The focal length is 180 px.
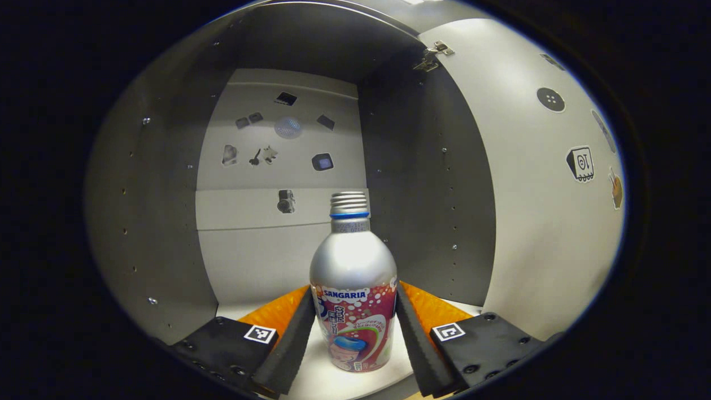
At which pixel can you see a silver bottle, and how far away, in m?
(354, 280), 0.097 m

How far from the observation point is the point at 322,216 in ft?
1.169

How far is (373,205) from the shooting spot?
1.348 ft

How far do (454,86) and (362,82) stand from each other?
1.064 ft

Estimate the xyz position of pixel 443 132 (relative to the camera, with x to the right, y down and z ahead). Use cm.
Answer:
(14.0, -12.2, 24.4)

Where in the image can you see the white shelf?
(314, 382)

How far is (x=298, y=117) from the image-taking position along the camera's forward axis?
360 mm

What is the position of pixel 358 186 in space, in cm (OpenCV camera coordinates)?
(0.7, -3.5, 41.9)

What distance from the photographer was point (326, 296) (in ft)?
0.327

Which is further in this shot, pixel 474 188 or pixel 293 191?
pixel 293 191

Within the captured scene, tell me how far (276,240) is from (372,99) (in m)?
0.432

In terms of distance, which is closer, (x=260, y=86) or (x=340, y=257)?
(x=340, y=257)

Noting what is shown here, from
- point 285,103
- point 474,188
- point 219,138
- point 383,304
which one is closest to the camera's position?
point 383,304

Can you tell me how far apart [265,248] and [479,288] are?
36.5 cm

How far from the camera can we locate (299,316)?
0.285 ft

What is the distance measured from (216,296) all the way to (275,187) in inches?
10.85

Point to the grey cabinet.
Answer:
(156,195)

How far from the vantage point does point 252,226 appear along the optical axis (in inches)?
11.08

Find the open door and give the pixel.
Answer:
(535, 195)

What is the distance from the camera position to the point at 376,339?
0.097 meters

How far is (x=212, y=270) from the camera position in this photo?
225 millimetres
